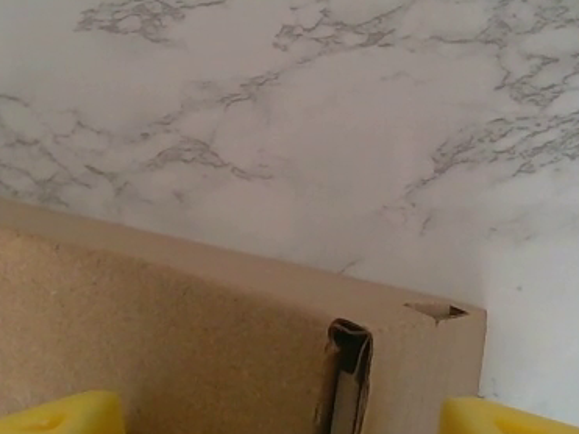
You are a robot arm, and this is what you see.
- How far back from the lens is the spot at x=534, y=184 (inches)?
- 8.7 inches
- Guess how far the spot at x=520, y=405 is from the lens. Give it in inches.
- 8.6 inches
- Is the distance from the camera to the spot at x=125, y=203 greater than the distance to the spot at x=403, y=41? (Y/N)
- Y
- What distance is the spot at x=556, y=339 from the camera at (inches)?
- 8.5 inches
